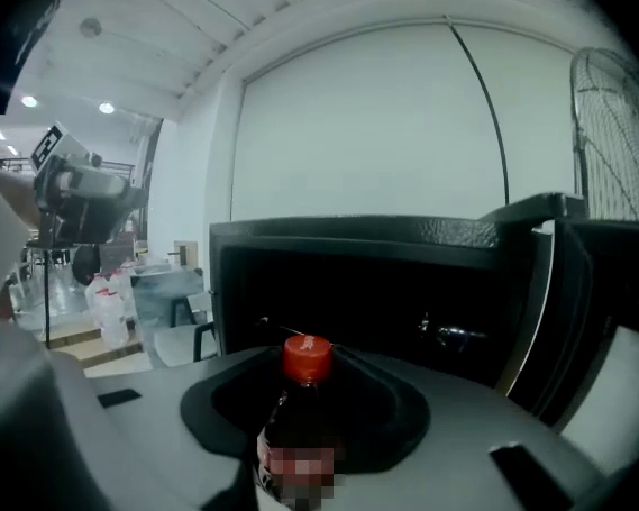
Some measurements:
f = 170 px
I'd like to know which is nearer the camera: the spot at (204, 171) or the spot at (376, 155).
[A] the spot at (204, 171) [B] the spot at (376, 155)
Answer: B
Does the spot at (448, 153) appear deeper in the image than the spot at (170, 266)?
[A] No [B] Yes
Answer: A
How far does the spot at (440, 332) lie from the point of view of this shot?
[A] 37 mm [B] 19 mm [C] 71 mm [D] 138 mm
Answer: D
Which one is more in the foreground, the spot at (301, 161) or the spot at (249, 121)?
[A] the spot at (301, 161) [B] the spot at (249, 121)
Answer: A
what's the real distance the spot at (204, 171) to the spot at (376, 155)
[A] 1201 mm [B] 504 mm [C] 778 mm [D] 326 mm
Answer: A
